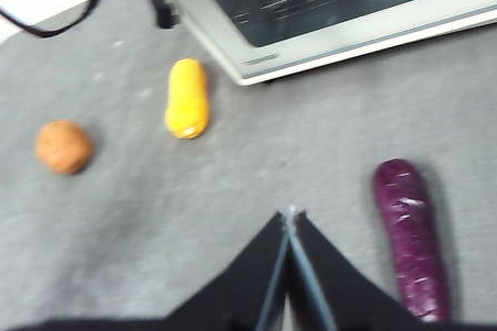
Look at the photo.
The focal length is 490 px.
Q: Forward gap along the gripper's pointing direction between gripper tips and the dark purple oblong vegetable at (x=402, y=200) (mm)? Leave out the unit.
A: 210
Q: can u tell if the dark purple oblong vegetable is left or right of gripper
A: right
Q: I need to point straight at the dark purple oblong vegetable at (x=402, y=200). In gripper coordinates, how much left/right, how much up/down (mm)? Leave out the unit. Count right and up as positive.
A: [79, -107]
